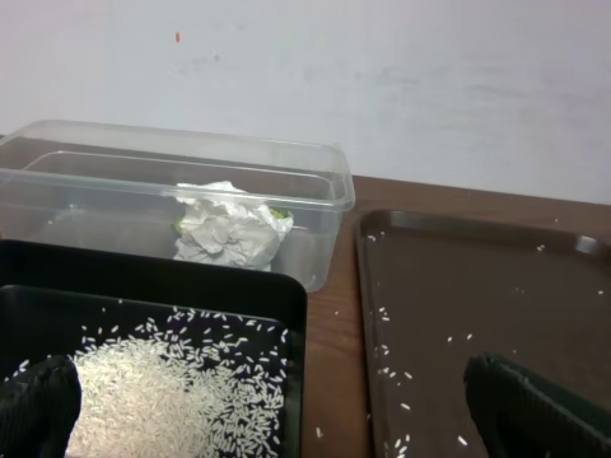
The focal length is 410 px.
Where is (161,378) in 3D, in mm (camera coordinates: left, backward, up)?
(98, -272, -102)

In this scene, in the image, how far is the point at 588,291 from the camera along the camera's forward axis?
0.429 m

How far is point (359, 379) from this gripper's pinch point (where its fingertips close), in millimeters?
222

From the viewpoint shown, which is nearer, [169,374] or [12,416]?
[12,416]

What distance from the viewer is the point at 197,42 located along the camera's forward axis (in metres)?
0.527

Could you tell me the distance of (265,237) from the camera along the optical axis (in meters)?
0.332

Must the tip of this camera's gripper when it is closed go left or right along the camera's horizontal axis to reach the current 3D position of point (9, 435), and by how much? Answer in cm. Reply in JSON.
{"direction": "left", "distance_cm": 4.5}

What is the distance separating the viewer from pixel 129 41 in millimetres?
527

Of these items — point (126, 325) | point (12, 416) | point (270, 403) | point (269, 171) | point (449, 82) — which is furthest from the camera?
point (449, 82)

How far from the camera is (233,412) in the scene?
0.261m

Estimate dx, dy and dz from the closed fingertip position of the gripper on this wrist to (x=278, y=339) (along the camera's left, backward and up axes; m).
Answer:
(0.013, -0.226, -0.051)

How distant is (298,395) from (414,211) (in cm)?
29.6

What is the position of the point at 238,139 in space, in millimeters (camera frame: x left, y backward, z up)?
(69, -418, 91)

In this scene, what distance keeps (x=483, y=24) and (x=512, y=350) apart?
0.387m

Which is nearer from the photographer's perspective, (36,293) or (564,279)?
(36,293)

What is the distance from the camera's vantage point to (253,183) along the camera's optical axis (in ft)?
1.423

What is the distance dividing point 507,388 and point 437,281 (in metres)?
0.343

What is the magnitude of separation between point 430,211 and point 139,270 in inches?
14.61

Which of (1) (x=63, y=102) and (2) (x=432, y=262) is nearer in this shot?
(2) (x=432, y=262)

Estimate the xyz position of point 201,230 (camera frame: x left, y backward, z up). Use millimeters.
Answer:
(86, -338, -2)

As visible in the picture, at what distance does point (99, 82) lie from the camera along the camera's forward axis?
0.553m

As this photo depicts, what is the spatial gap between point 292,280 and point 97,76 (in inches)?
17.36

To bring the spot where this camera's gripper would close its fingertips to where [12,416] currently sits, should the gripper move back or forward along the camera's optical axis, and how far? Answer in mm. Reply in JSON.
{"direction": "back", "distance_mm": 24}

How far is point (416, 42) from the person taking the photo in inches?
20.68

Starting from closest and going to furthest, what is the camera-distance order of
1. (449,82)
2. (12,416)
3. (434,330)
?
(12,416)
(434,330)
(449,82)

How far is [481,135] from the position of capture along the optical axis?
582 millimetres

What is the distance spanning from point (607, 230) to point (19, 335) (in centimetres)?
65.8
